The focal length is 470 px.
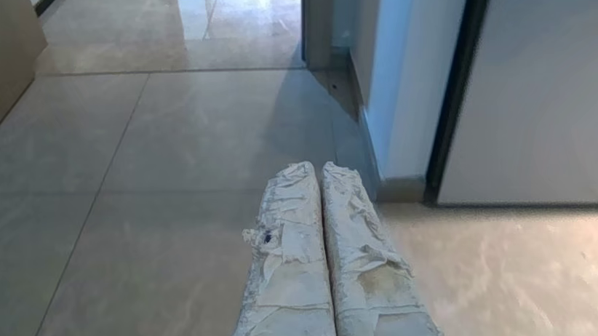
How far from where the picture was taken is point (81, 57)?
1.746 metres

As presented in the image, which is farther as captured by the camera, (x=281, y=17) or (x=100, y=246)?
(x=281, y=17)

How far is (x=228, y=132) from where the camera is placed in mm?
1365

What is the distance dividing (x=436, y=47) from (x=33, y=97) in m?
1.294

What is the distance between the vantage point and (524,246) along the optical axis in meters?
1.025

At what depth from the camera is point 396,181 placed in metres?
1.104

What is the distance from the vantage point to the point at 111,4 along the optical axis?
2149 mm

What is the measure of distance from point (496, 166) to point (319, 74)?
74.9 cm

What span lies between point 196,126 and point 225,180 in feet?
0.884

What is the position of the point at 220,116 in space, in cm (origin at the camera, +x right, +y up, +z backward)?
(-23.8, 15.3, -142.6)

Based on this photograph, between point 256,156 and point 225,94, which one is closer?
point 256,156

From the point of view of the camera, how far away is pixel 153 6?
2.109 m

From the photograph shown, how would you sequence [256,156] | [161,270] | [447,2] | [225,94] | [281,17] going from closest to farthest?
[447,2] < [161,270] < [256,156] < [225,94] < [281,17]

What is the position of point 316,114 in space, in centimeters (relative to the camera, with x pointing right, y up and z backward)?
(5.0, 15.8, -143.4)

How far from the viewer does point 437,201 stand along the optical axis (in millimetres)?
1098

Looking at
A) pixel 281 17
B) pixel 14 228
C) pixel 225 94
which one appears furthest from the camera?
pixel 281 17

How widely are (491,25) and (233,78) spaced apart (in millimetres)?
947

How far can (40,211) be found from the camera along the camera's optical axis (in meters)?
1.120

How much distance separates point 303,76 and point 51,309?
1051 millimetres

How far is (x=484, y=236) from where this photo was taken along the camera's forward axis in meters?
1.052

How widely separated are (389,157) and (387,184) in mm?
74

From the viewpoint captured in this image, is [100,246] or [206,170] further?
[206,170]

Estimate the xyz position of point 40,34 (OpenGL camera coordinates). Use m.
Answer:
(-0.979, 0.503, -1.766)
